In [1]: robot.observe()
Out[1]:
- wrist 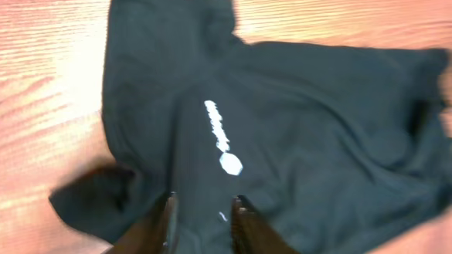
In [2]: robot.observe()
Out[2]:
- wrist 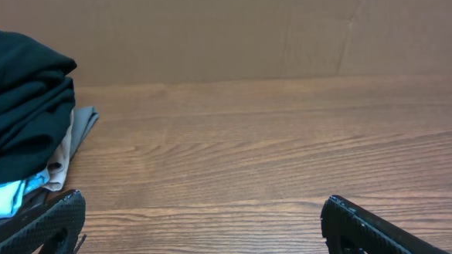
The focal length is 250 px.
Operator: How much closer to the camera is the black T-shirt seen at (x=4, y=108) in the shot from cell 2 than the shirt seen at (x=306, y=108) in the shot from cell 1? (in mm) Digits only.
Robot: 78
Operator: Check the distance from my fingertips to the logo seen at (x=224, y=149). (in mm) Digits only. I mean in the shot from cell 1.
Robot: 234
